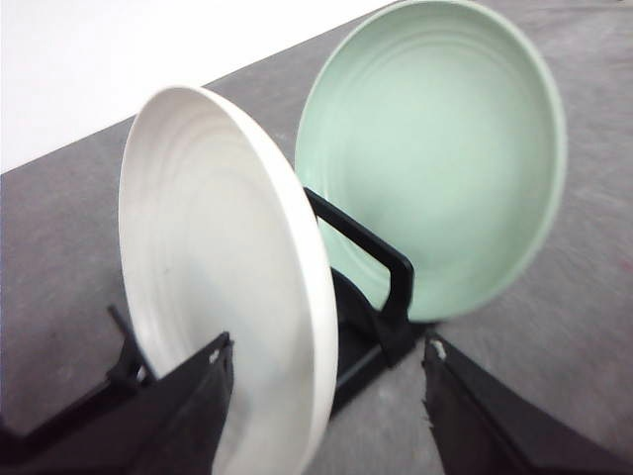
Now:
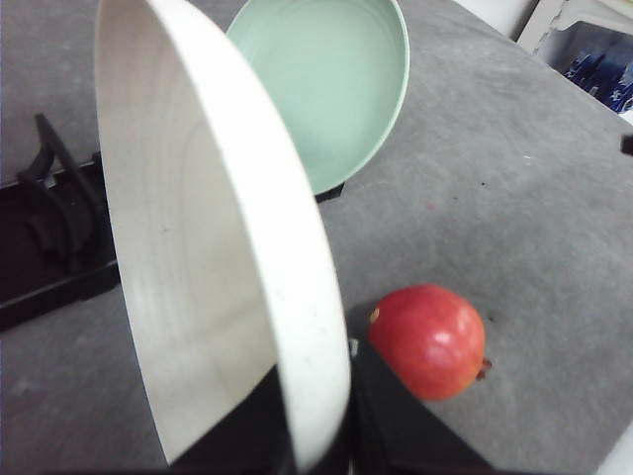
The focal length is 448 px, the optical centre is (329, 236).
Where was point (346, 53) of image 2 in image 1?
[452, 108]
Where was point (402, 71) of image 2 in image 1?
[549, 112]
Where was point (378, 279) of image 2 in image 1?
[592, 408]
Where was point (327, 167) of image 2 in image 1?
[468, 264]
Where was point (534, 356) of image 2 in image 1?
out of view
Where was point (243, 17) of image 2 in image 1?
[311, 106]
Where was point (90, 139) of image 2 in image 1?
hidden
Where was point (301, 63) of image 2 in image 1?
[394, 138]
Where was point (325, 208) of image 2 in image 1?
[475, 308]
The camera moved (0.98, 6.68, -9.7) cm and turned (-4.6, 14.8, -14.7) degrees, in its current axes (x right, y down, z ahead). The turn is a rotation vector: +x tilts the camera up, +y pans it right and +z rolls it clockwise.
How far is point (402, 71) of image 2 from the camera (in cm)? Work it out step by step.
Match in image 1: (549, 112)
Lens distortion: small
Corrected for the turn = (549, 112) rotated by (4.6, -14.8, 14.7) degrees = (449, 128)
Parallax in y = 128 − 71 = 57 px
Pixels from centre = 128 − 236 = -108 px
Depth = (focal length × move down − pixels from centre × move ahead) / parallax = (448 × 6.68 − (-108) × (-9.7)) / 57 = (2992.64 − 1047.6) / 57 = 1945.04 / 57 = 34.1 cm
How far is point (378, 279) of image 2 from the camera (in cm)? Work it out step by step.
Match in image 1: (592, 408)
Lens distortion: small
Corrected for the turn = (592, 408) rotated by (4.6, -14.8, 14.7) degrees = (410, 394)
Parallax in y = 394 − 279 = 115 px
Pixels from centre = 394 − 236 = 158 px
Depth = (focal length × move down − pixels from centre × move ahead) / parallax = (448 × 6.68 − 158 × (-9.7)) / 115 = (2992.64 − (-1532.6)) / 115 = 4525.24 / 115 = 39.3 cm
